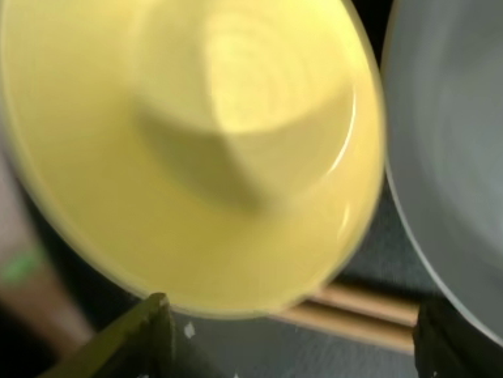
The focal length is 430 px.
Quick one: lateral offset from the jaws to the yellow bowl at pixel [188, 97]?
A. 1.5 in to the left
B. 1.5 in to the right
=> A.
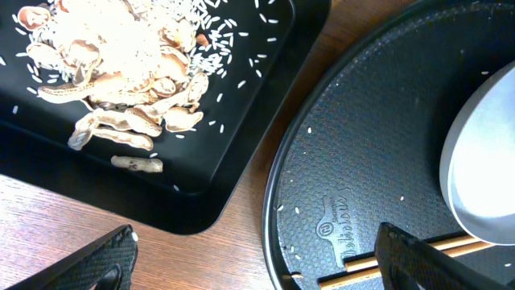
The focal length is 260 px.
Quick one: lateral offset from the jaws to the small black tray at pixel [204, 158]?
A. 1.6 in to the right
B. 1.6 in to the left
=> B.
